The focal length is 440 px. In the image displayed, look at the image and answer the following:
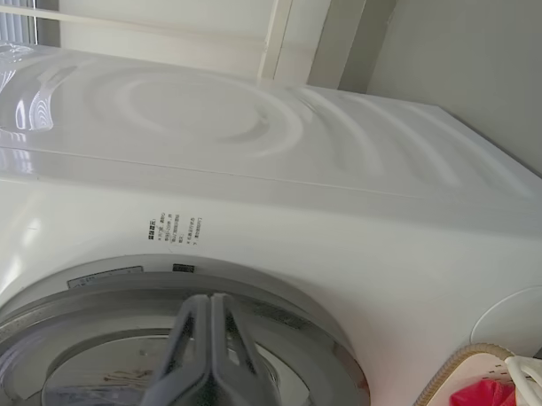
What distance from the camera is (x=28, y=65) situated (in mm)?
649

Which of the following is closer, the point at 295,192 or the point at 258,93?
the point at 295,192

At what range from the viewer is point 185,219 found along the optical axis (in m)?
0.405

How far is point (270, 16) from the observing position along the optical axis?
133.2 cm

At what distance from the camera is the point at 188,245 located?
1.367ft

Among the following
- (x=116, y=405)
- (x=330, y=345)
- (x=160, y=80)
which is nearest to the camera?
(x=330, y=345)

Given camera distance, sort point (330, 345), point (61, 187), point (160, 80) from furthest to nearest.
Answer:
point (160, 80) → point (330, 345) → point (61, 187)

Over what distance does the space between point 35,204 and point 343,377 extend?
14.31 inches

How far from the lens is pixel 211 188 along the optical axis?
419mm

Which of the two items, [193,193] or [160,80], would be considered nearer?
[193,193]

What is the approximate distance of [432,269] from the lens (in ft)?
1.564

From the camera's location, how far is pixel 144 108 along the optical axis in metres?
0.584

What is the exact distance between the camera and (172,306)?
389 mm

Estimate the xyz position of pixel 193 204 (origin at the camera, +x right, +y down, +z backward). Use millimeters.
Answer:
(-72, 1, -400)

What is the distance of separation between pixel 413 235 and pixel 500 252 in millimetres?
101

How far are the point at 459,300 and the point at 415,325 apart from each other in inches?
2.06

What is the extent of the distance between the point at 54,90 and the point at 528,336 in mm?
673

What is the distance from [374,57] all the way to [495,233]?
2.790 ft

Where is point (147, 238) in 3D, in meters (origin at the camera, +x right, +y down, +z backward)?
(-0.119, 0.033, -0.407)

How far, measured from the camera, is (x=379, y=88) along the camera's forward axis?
3.920 ft

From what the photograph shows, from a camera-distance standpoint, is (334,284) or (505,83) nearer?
(334,284)

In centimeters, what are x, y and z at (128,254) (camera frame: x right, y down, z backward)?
(-14.1, 5.0, -41.2)

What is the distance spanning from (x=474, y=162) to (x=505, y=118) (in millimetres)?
166
